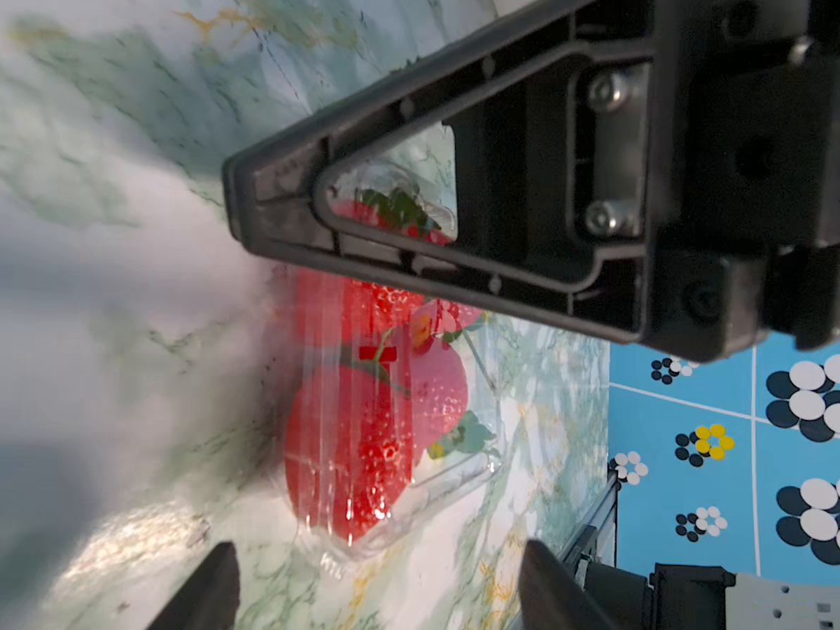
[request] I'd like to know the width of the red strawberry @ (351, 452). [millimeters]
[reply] 38 millimeters.
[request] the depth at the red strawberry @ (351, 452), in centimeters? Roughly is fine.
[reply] 13 centimeters.
